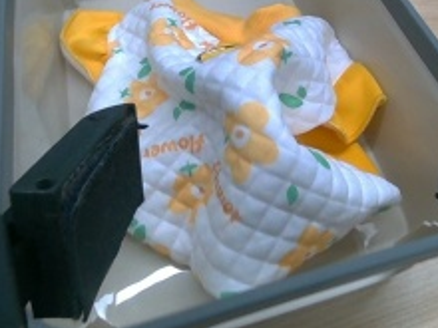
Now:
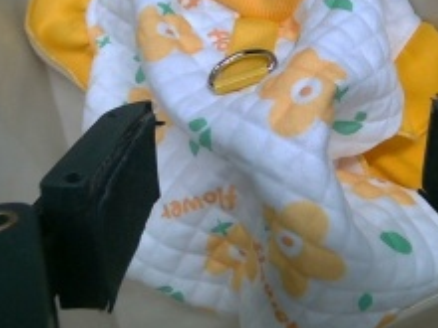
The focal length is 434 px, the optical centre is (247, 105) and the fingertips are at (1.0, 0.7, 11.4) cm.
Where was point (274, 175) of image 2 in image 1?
[236, 87]
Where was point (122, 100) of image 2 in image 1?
[123, 89]
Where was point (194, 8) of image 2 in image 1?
[191, 30]
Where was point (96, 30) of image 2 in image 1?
[114, 44]
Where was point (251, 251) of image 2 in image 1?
[210, 181]
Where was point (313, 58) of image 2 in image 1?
[270, 35]
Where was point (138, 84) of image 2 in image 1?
[138, 78]
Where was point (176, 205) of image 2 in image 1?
[155, 148]
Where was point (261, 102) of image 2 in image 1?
[232, 51]
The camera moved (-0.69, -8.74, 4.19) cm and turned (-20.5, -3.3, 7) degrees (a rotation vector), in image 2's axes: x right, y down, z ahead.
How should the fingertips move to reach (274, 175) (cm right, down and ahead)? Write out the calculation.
Same point in image 1: (236, 87)
Lens distortion: small
Without the rotation = (236, 87) rotated by (20.5, 3.3, -7) degrees = (249, -78)
Shift in y = -78 - 175 = -253 px
Pixels from centre = -78 - 105 = -183 px
Depth = (focal length · move down - pixels from centre · move ahead) / shift = (434 · (-8.74) - (-183) · 4.19) / (-253) = (-3793.16 - (-766.77)) / (-253) = -3026.39 / (-253) = 12.0 cm
Right of the camera = (x - centre x) · depth / focal length = (274 - 247) · 12.0 / 434 = 0.7 cm
Down from the camera = (y - centre y) · depth / focal length = (175 - 105) · 12.0 / 434 = 1.9 cm
Offset = (right, down, depth) - fingertips = (0.7, 1.9, 12.0) - (1.0, 0.7, 11.4) = (-0.3, 1.2, 0.6) cm
Between the fingers? maybe
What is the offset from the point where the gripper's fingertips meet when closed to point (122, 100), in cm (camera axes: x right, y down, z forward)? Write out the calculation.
Same point in image 1: (123, 89)
Lens distortion: small
Without the rotation = (123, 89) rotated by (20.5, 3.3, -7) degrees = (131, -58)
Shift in y = -58 - 100 = -158 px
Pixels from centre = -58 - 105 = -163 px
Depth = (focal length · move down - pixels from centre · move ahead) / shift = (434 · (-8.74) - (-163) · 4.19) / (-158) = (-3793.16 - (-682.97)) / (-158) = -3110.19 / (-158) = 19.7 cm
Right of the camera = (x - centre x) · depth / focal length = (122 - 247) · 19.7 / 434 = -5.7 cm
Down from the camera = (y - centre y) · depth / focal length = (100 - 105) · 19.7 / 434 = -0.2 cm
Offset = (right, down, depth) - fingertips = (-5.7, -0.2, 19.7) - (1.0, 0.7, 11.4) = (-6.7, -0.9, 8.3) cm
Between the fingers? no
